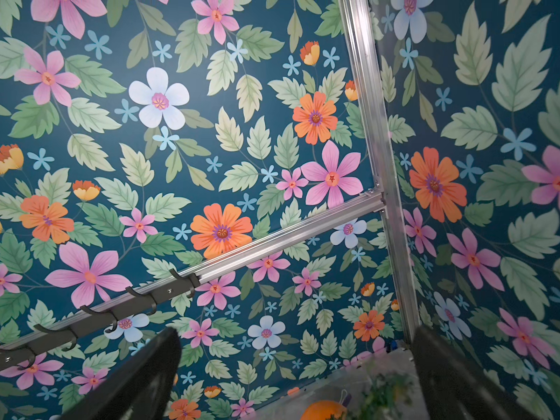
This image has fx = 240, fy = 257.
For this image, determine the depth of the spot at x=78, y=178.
~397 millimetres
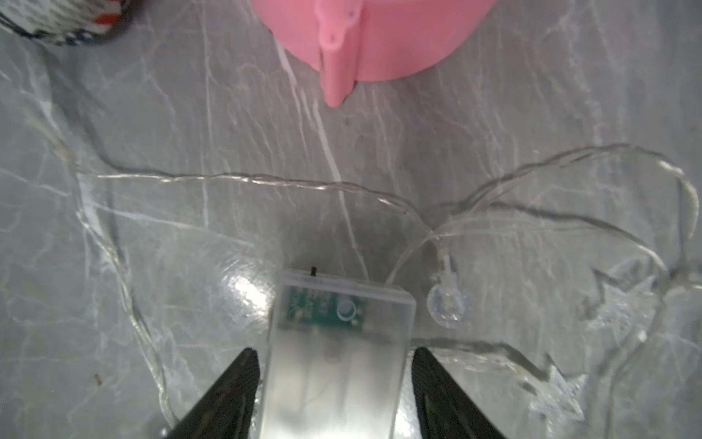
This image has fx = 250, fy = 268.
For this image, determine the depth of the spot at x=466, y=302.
~106 millimetres
